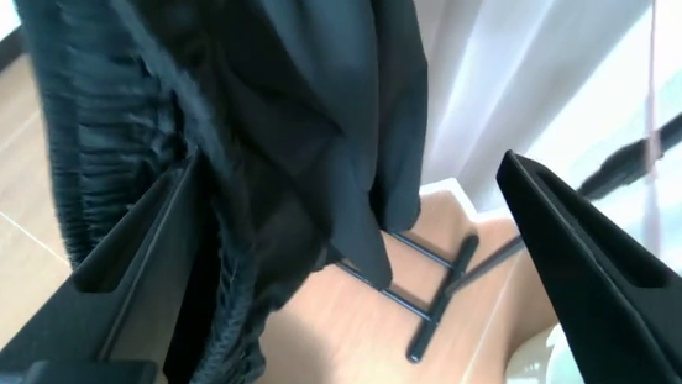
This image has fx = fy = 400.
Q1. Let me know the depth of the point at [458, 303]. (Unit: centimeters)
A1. I'd say 106.8 cm.

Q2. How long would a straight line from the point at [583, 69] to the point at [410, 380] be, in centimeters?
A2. I'd say 78.4 cm.

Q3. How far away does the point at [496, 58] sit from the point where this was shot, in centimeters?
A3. 73.0 cm from the camera.

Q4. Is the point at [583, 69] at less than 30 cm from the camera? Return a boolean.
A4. False

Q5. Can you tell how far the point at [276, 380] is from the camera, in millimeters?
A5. Around 1006 mm.

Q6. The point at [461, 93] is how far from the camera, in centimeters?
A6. About 84.8 cm.

